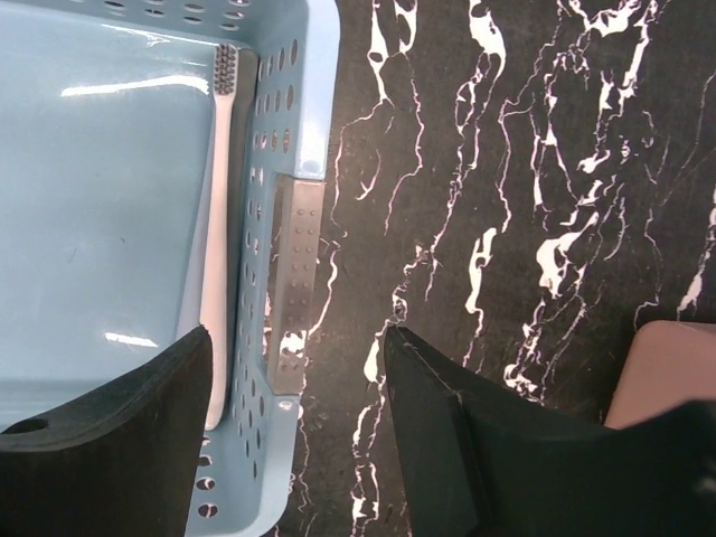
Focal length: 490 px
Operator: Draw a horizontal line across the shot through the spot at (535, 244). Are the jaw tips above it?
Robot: no
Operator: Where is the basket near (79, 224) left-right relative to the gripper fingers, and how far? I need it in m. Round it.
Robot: left by 0.10 m
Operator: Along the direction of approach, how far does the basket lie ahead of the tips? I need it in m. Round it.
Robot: approx. 0.08 m
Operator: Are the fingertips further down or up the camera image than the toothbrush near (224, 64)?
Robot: down
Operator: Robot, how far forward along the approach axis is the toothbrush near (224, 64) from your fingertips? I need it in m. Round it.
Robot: approx. 0.12 m
